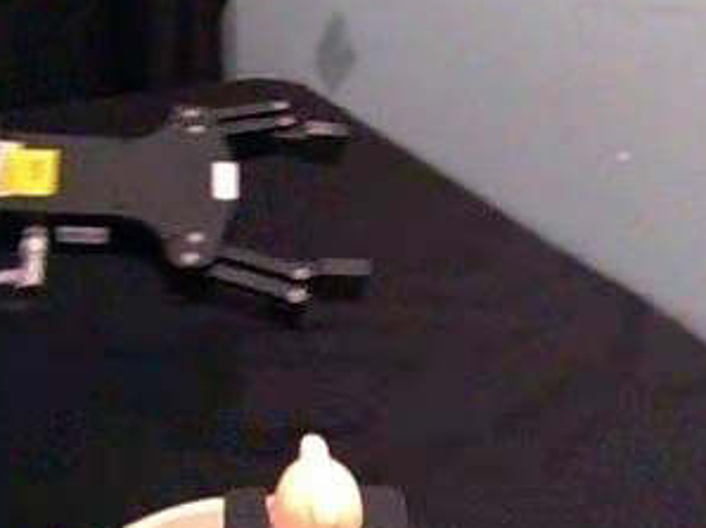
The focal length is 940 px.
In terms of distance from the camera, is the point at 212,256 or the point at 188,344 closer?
the point at 212,256

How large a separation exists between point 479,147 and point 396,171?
0.067 m

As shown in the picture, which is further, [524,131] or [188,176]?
[524,131]

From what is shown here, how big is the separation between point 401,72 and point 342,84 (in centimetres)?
9.4

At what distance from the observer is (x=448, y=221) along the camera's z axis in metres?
0.644

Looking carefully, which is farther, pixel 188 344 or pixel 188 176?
pixel 188 344

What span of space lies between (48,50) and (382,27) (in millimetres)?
397

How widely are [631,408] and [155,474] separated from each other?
9.25 inches

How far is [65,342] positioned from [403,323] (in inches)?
7.42

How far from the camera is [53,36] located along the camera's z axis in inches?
37.30

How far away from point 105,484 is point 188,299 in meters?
0.105

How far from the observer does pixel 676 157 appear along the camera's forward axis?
1.749ft

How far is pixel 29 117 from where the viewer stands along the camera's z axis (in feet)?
2.612

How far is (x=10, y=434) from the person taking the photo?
1.402 feet

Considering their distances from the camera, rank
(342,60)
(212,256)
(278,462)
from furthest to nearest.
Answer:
(342,60) → (278,462) → (212,256)

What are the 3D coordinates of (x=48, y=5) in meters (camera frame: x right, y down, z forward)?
(-0.315, -0.268, 0.931)

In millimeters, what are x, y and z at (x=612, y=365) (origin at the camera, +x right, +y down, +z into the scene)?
(136, 53, 508)

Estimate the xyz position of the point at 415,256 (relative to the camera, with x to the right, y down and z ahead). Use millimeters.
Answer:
(39, -5, 602)

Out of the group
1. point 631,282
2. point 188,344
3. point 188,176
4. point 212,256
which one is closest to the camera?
point 212,256

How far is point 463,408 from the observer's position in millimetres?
473

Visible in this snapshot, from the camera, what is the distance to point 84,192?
1.157 feet

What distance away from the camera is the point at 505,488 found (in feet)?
1.398

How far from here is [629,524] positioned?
1.352ft
